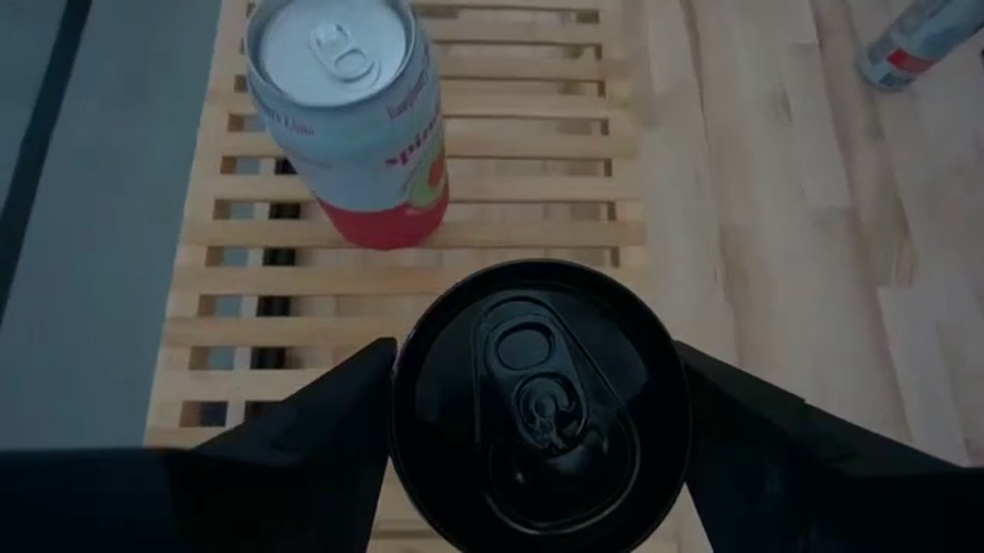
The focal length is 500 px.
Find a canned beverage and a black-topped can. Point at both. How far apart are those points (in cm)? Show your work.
Canned beverage: pixel (343, 63), depth ≈ 15.6 cm
Black-topped can: pixel (541, 432), depth ≈ 8.4 cm
Offset across the image ≈ 11.0 cm
Depth offset = 15.6 - 8.4 = 7.2 cm
Total distance = √(offset across the image² + depth offset²) = √(11.0² + 7.2²) = 13.1 cm
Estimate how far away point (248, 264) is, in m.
0.263
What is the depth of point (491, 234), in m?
0.266
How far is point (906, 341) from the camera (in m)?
0.435
